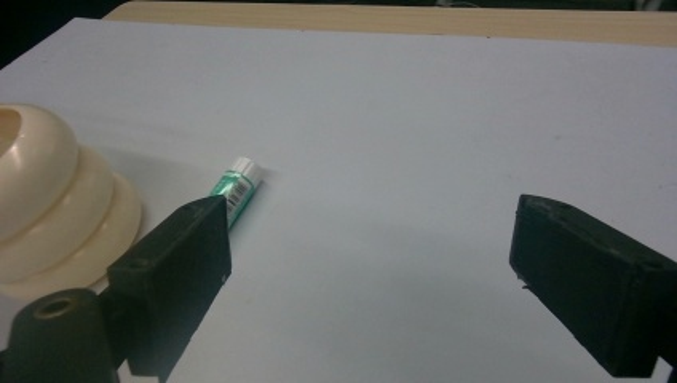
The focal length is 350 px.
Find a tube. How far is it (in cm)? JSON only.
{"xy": [240, 185], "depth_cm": 24.4}
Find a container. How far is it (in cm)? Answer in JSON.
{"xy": [48, 208], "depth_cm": 19.2}
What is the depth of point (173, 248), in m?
0.069
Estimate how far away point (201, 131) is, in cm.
31.7
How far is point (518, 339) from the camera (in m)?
0.177
